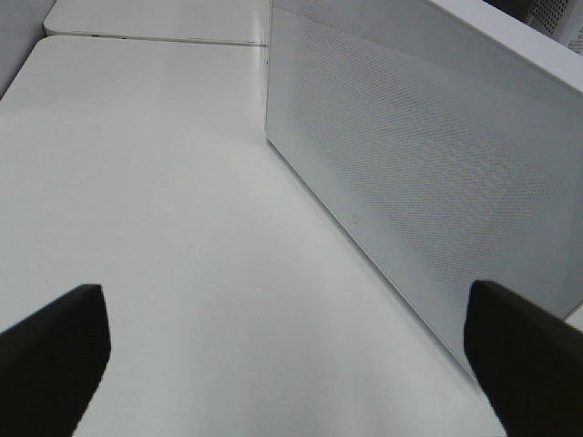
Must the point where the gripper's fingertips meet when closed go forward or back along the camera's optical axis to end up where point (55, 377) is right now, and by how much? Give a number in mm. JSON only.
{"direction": "back", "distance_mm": 26}

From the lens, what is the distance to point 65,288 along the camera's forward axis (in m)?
0.386

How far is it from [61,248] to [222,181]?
0.164 meters

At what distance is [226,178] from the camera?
0.482 meters

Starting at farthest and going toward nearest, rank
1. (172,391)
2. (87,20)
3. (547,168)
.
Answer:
(87,20)
(172,391)
(547,168)

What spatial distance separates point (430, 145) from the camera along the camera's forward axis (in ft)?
0.972

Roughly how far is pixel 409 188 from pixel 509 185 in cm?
8.3

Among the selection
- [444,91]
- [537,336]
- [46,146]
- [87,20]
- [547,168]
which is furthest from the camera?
[87,20]

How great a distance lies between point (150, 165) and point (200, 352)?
222 mm

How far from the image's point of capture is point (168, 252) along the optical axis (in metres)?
0.416

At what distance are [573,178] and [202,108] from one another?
42.8 centimetres

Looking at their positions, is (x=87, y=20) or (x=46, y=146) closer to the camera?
(x=46, y=146)

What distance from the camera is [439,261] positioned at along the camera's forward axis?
332 millimetres

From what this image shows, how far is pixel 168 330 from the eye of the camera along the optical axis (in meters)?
0.366

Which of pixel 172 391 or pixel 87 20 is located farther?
pixel 87 20

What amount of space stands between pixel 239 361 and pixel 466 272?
18.3cm

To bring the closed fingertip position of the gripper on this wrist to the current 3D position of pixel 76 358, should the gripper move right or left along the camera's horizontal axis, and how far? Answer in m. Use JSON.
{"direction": "left", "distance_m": 0.048}

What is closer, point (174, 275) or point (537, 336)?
point (537, 336)

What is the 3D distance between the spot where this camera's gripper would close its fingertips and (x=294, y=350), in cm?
25.6

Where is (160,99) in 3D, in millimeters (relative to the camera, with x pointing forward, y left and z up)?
(566, 162, 124)

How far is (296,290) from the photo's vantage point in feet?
1.299

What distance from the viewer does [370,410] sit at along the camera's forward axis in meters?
0.334

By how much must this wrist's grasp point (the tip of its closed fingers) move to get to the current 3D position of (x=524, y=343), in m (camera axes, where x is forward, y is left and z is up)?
(-0.025, -0.050, 0.001)

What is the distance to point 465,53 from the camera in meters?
0.250

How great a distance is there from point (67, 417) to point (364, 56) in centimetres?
28.5

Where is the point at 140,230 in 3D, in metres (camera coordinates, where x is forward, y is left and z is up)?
(0.430, 0.142, -0.031)

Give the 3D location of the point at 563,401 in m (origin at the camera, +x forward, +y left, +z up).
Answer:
(0.084, -0.051, -0.037)
